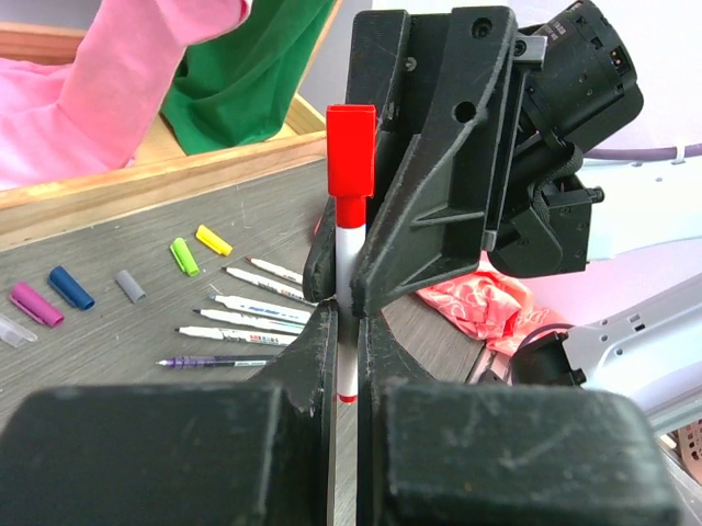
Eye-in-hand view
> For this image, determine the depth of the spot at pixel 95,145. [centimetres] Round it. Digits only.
42
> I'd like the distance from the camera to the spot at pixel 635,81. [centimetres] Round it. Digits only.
22
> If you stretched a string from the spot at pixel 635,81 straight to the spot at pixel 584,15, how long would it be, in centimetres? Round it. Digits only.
4
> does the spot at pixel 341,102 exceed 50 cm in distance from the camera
Yes
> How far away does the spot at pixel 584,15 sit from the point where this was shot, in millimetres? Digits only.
209
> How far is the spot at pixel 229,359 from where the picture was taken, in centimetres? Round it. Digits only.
38
